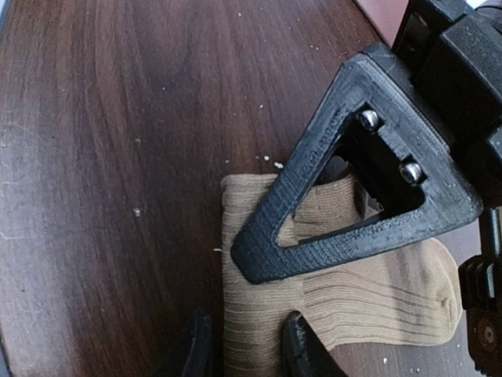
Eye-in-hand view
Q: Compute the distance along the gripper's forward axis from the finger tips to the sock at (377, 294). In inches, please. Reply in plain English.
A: Measured along the approach axis, the fingertips are short of the sock at (377, 294) by 1.4 in.
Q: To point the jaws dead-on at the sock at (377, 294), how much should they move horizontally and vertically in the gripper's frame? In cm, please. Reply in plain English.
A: The alignment correction needed for the sock at (377, 294) in the gripper's frame is 7.1 cm right and 3.1 cm down.
